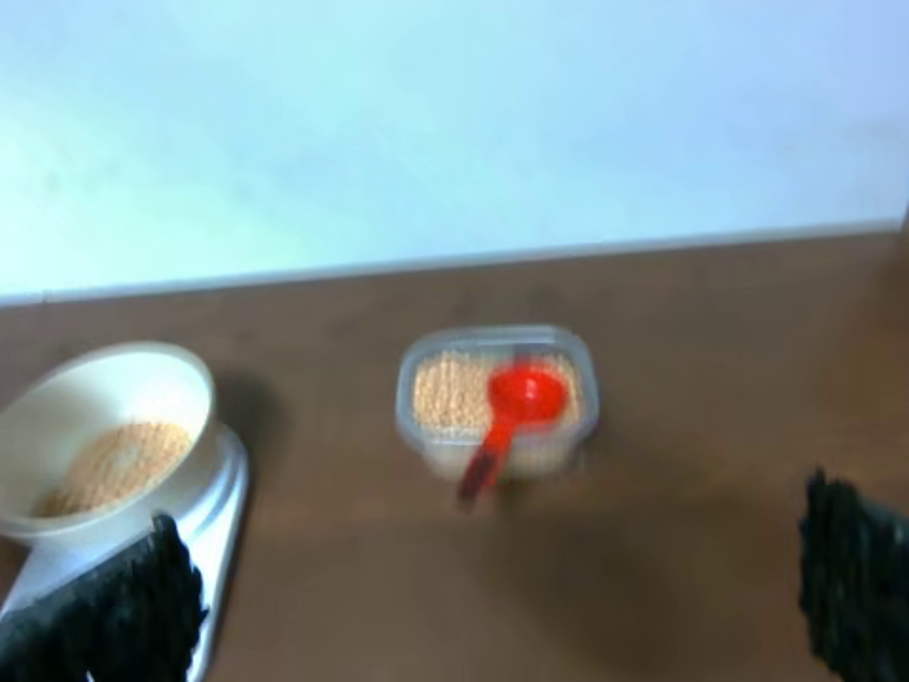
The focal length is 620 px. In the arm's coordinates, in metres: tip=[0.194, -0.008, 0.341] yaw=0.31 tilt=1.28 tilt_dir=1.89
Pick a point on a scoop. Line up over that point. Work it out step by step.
Scoop: pixel (525, 387)
Spot straight below the gripper: below the image
Gap right in the image ≈ 0.029 m
Gap up in the image ≈ 0.303 m
Image right, in the arm's axes = (cos(yaw), sin(yaw)) = (cos(0.31), sin(0.31)) = (0.952, 0.305)
Image up, in the arm's axes = (-sin(yaw), cos(yaw)) = (-0.305, 0.952)
Move = gap right × image right + gap up × image up = 0.029 × (0.952, 0.305) + 0.303 × (-0.305, 0.952) = (-0.065, 0.297) m
Goal = tip + move = (0.194, -0.008) + (-0.065, 0.297) = (0.129, 0.289) m
Distance to move = √((-0.065)² + 0.297²) = 0.304 m
Lined up to begin with (within 0.02 m)? 0.304 ≥ 0.02, so no
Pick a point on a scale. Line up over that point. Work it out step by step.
Scale: pixel (209, 521)
Spot straight below the gripper: below the image
Gap right in the image ≈ -0.217 m
Gap up in the image ≈ 0.211 m
Image right, in the arm's axes = (cos(yaw), sin(yaw)) = (cos(0.31), sin(0.31)) = (0.952, 0.305)
Image up, in the arm's axes = (-sin(yaw), cos(yaw)) = (-0.305, 0.952)
Move = gap right × image right + gap up × image up = -0.217 × (0.952, 0.305) + 0.211 × (-0.305, 0.952) = (-0.271, 0.135) m
Goal = tip + move = (0.194, -0.008) + (-0.271, 0.135) = (-0.077, 0.127) m
Distance to move = √((-0.271)² + 0.135²) = 0.303 m
Lined up to begin with (within 0.02 m)? 0.303 ≥ 0.02, so no
